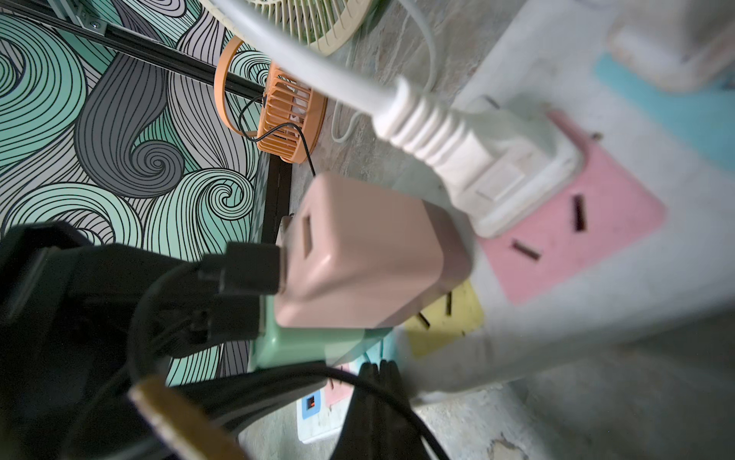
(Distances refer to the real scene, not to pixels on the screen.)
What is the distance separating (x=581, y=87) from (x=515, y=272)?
4.5cm

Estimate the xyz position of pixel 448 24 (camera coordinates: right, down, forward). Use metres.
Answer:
(0.044, -0.111, 0.152)

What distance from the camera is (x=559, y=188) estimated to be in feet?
0.20

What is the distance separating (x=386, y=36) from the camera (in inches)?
8.90

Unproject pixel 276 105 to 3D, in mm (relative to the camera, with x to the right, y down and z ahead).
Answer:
(-124, -145, 330)

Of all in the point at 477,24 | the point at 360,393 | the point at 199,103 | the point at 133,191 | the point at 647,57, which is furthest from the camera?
the point at 199,103

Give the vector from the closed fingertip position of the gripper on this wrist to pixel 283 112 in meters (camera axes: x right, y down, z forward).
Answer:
(-0.118, -0.189, 0.239)

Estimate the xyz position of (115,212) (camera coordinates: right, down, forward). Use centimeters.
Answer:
(-51.1, -2.7, 50.8)

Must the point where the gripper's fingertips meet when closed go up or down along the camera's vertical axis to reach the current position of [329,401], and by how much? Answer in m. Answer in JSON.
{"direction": "down", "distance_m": 0.052}

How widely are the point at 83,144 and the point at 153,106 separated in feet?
0.46

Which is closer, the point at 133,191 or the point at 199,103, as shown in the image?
the point at 133,191

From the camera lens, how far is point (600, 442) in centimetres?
7.3

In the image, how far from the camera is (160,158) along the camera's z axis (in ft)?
1.83

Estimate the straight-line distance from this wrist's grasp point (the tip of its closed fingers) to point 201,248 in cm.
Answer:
62.2

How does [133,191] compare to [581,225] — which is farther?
[133,191]

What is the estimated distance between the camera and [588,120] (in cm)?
5.9

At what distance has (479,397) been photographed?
10.7 centimetres

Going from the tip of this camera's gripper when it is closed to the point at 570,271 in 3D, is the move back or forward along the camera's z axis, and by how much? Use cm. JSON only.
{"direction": "back", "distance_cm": 3.4}

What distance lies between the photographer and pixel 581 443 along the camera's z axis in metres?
0.08

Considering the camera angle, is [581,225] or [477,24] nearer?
[581,225]

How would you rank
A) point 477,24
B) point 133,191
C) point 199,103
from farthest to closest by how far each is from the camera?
point 199,103 → point 133,191 → point 477,24

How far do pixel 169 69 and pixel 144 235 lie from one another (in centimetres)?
34.8

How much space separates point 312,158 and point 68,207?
1.629 feet

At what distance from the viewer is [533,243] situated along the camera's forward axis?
6.7cm

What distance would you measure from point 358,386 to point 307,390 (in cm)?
3.8

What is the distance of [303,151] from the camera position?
1.176ft

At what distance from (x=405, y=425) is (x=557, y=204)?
0.06 meters
